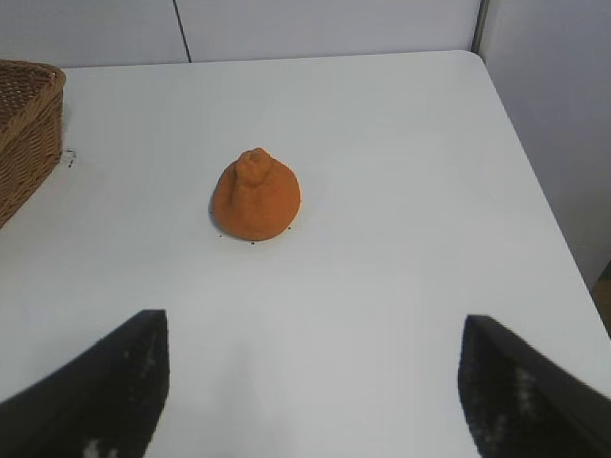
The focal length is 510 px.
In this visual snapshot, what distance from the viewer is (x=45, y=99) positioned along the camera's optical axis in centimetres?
49.4

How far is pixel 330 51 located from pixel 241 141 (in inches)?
8.21

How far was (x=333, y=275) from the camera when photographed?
44.3 centimetres

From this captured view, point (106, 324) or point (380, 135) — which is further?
point (380, 135)

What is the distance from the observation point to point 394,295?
42.6 centimetres

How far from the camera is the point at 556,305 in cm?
41.3

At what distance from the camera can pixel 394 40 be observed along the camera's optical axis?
2.235 feet

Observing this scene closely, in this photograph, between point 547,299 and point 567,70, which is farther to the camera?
point 567,70

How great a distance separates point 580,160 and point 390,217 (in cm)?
48.8

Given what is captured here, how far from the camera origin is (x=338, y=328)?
0.408 metres

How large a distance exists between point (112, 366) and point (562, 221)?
0.970 metres

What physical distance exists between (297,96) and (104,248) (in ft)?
0.980

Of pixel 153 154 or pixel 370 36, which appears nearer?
pixel 153 154

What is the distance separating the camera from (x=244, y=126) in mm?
599

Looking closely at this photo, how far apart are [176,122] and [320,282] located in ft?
0.964

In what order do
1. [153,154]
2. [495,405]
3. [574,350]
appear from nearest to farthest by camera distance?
[495,405]
[574,350]
[153,154]

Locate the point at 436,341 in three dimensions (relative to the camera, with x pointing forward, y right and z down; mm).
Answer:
(395, 100, 86)

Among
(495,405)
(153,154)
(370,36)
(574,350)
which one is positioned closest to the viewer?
(495,405)

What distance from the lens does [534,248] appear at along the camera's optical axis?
45.3cm

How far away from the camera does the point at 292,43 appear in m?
0.682

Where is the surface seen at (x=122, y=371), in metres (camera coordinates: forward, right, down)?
(0.095, -0.033, 0.026)

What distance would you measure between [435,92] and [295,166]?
21.5 cm

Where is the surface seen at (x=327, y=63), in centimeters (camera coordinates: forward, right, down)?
(68.9, 2.9, -22.3)
